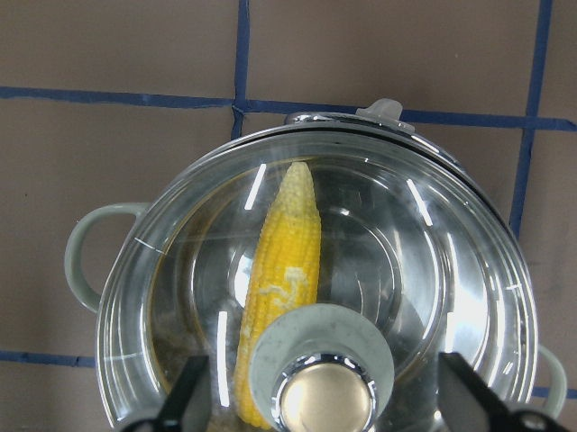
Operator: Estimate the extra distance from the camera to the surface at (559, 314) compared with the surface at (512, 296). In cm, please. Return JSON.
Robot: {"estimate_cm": 12.8}
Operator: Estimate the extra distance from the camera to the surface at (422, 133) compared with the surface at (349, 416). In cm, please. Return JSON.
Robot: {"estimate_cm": 17.6}
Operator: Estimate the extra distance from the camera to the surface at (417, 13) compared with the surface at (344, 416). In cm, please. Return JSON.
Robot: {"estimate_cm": 16.2}
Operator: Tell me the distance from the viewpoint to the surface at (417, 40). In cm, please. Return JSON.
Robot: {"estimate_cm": 33.5}
